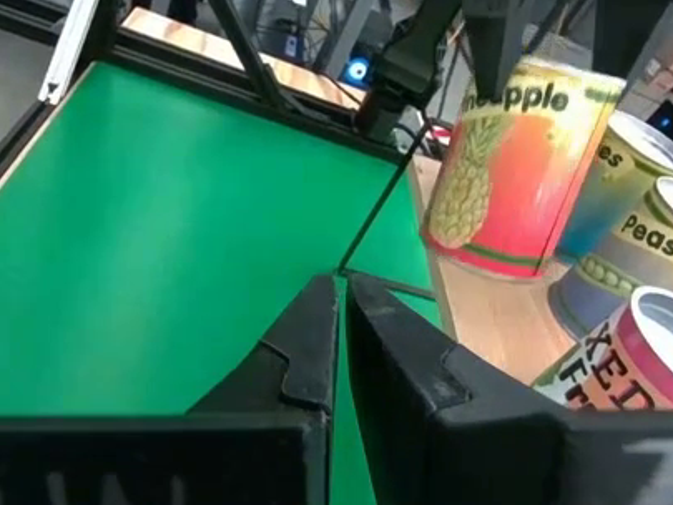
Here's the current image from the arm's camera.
Q1. Ignore everything else; how wide is the can at (x=525, y=138), in centimeters?
A1. 6.1

Q2. If you measured the can at (x=525, y=138) with a tape, what would you get along its longest side, in centimeters?
A2. 9.5

Q3. Give me the range from the camera to the can at (x=525, y=138). (in centimeters)
A3. 23.3

